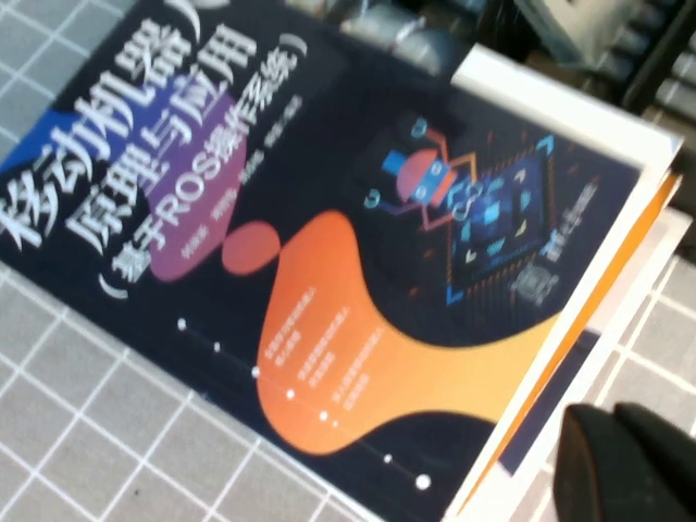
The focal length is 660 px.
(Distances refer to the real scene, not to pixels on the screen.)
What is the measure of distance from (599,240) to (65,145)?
233mm

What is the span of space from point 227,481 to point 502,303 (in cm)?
19.5

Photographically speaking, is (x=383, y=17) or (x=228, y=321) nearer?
(x=228, y=321)

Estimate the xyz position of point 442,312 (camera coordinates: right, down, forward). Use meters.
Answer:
(0.038, 0.015, 0.258)

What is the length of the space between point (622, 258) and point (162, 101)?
221 mm

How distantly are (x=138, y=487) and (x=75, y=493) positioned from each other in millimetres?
36

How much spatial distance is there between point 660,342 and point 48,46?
1.443 feet

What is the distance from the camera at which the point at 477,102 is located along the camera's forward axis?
285 millimetres

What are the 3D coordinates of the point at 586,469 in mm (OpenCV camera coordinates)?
(36, 29, 98)

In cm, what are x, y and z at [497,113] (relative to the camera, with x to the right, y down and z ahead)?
(6.5, -6.9, 28.3)

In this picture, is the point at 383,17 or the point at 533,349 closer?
the point at 533,349

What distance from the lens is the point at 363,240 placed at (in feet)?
0.89

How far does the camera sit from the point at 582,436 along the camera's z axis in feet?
0.34

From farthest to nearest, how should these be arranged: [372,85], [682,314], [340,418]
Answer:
[682,314] > [372,85] > [340,418]

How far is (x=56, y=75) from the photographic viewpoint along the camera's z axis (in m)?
0.46

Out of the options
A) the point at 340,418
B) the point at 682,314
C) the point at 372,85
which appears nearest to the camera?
the point at 340,418

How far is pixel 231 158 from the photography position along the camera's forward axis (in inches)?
11.37

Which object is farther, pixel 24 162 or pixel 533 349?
pixel 24 162

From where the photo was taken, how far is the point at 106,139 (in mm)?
298

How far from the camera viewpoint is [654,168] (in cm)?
28.7

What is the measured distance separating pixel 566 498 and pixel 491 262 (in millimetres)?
157

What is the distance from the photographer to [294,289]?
267mm

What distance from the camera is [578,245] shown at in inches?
10.26
